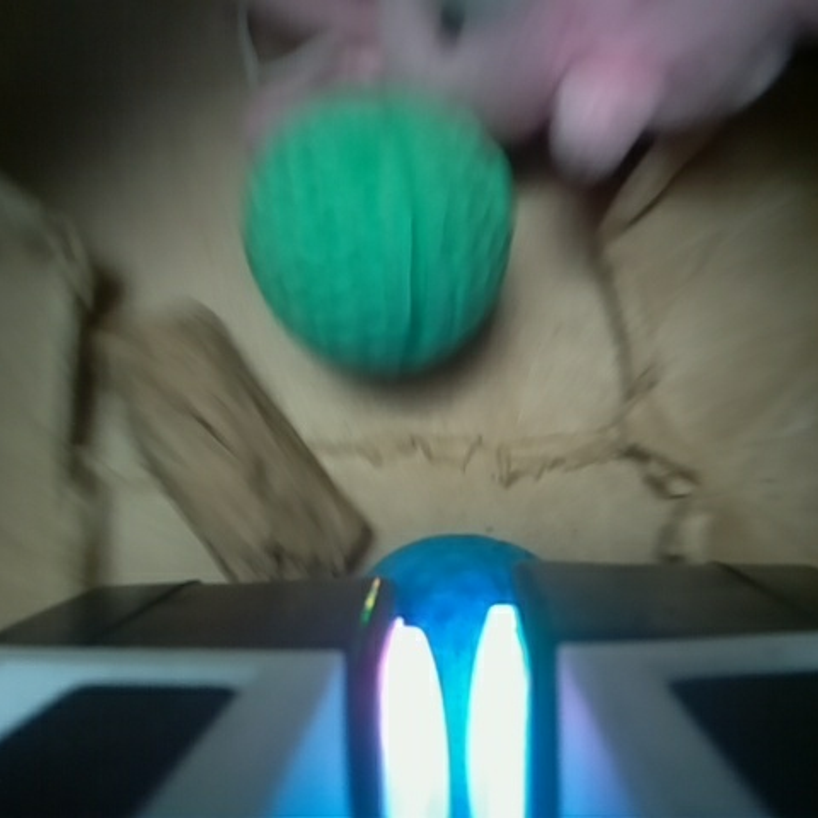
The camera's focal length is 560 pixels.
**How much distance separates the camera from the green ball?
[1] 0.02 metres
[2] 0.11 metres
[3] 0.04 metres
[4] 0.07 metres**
[4]

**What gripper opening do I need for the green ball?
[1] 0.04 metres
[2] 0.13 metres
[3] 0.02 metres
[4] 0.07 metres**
[1]

